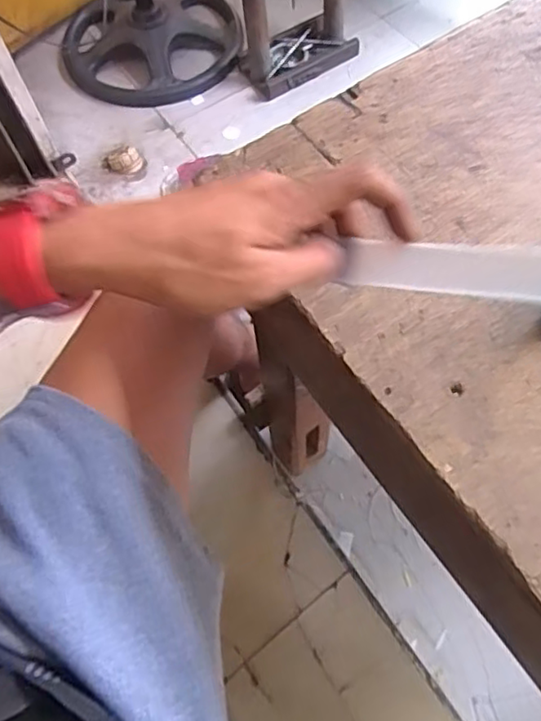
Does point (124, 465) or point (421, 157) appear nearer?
point (421, 157)

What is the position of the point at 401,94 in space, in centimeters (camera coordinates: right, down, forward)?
(10.3, -21.0, 45.4)

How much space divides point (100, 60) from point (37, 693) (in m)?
1.36

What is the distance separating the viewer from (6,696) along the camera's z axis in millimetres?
405

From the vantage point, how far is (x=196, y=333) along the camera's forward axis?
557 mm

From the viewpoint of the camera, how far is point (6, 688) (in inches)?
15.97

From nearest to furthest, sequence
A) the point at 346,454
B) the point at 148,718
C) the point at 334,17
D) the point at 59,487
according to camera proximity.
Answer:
the point at 148,718 < the point at 59,487 < the point at 346,454 < the point at 334,17

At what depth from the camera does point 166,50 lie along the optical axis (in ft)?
4.40

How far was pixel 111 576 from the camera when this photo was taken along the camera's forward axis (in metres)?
0.47

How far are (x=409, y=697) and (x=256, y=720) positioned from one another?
0.542 ft

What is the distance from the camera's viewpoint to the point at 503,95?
1.467ft

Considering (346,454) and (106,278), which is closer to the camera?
(106,278)

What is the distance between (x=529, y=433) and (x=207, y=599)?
27.7 cm

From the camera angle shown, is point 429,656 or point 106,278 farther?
point 429,656

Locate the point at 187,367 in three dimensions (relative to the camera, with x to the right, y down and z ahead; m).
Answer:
(-0.071, 0.000, 0.564)

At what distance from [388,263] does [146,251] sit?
0.12 meters

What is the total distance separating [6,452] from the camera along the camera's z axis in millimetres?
488

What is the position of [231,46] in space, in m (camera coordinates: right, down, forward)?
(-0.094, -0.746, 1.368)

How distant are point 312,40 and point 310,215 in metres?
1.24

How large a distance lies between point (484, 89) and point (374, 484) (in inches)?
26.28

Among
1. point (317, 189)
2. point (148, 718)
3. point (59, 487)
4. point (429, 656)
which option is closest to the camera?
point (317, 189)

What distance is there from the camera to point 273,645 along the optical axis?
781mm

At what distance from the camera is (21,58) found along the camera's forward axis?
142.0cm
